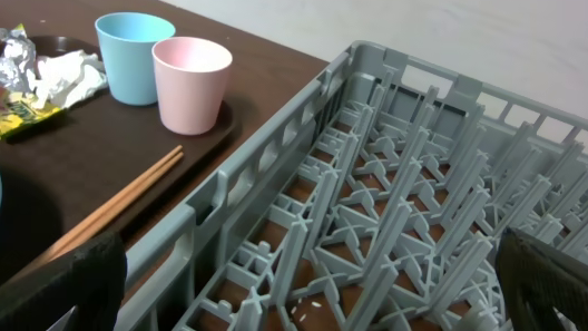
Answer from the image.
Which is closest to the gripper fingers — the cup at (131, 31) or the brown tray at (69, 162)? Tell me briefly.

Should be the brown tray.

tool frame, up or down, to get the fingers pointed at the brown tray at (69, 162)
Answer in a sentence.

Move down.

